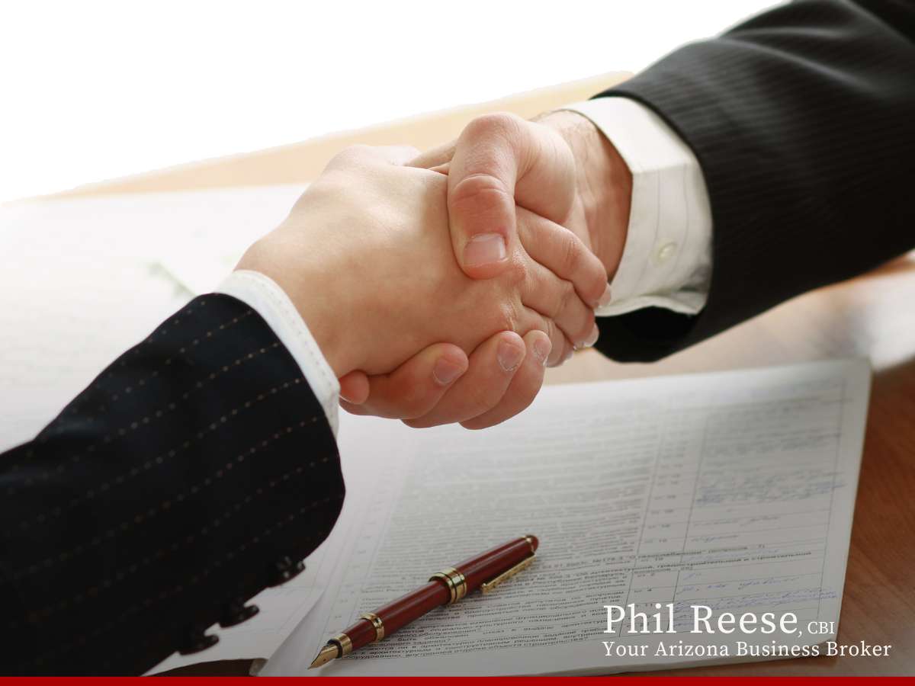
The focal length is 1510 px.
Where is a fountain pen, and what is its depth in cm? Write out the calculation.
Position in the image: (433, 596)
Endpoints: (308, 668), (537, 541)
Apparent size = √((537 − 308)² + (668 − 541)²) = 262 px
True size ≈ 9.9 cm
Distance = focal length × true size / apparent size = 1510 × 9.9 / 262 = 57.1 cm
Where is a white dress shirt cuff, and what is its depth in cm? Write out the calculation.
Position in the image: (657, 212)
Endpoints: (633, 100), (675, 311)
Apparent size = √((675 − 633)² + (311 − 100)²) = 215 px
True size ≈ 9.9 cm
Distance = focal length × true size / apparent size = 1510 × 9.9 / 215 = 69.5 cm
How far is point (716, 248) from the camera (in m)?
0.684
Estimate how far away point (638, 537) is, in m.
0.600
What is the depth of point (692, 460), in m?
0.647
